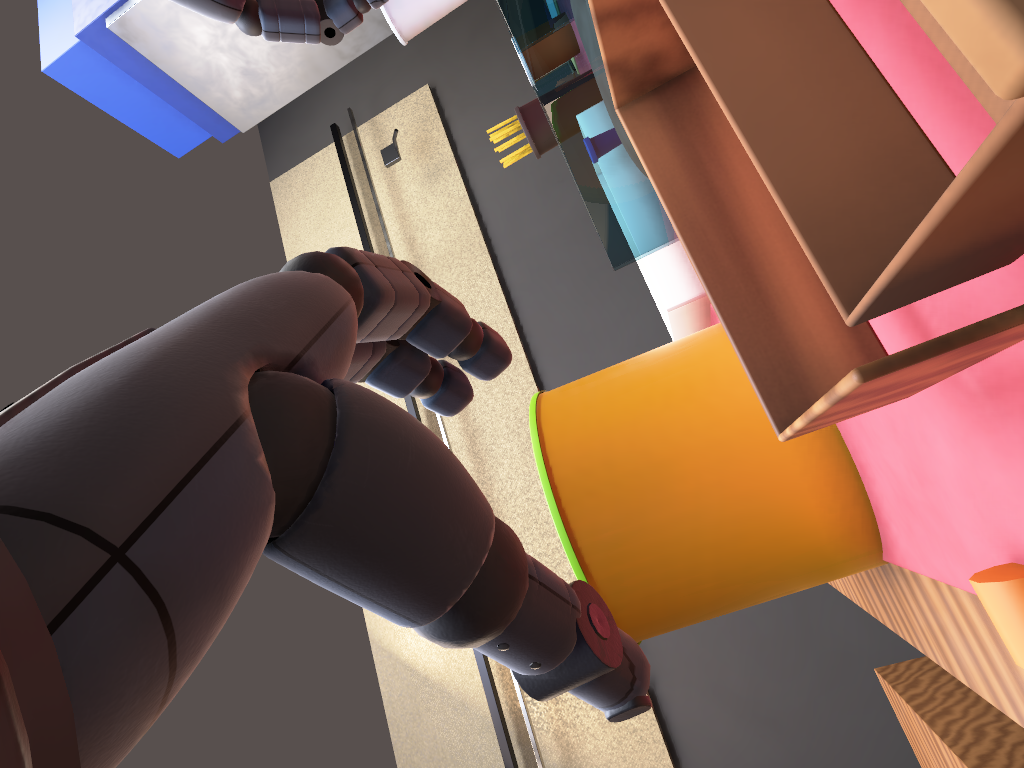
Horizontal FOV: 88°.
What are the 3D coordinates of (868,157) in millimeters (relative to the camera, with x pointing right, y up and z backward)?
(111, 71, -166)

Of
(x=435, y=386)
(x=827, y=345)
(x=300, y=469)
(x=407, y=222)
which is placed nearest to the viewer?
(x=300, y=469)

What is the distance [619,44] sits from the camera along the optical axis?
0.280m

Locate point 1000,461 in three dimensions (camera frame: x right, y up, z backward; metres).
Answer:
(0.220, -0.035, -0.240)

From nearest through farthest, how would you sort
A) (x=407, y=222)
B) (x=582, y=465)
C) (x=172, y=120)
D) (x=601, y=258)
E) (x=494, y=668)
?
1. (x=582, y=465)
2. (x=172, y=120)
3. (x=494, y=668)
4. (x=601, y=258)
5. (x=407, y=222)

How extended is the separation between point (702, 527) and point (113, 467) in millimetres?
510

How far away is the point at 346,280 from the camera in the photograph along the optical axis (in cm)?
11.1

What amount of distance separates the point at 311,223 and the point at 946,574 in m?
2.540

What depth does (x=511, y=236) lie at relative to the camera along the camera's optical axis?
208.6 centimetres

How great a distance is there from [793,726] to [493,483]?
1.111m

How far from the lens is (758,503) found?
1.582 ft

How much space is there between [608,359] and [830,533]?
1.394 m

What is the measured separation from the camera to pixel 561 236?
2.011 metres

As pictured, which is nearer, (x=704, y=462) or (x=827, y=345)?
(x=827, y=345)

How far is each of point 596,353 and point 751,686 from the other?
110.5 centimetres

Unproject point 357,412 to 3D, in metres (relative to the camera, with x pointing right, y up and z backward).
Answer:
(-0.021, -0.004, -0.073)

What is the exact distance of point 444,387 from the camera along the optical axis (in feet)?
0.580

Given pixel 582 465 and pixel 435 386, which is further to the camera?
pixel 582 465

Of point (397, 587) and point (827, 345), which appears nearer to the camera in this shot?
point (397, 587)

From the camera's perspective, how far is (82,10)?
45.41 inches

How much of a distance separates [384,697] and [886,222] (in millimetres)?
2131

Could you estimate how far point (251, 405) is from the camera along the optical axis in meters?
0.067

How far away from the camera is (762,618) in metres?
1.549
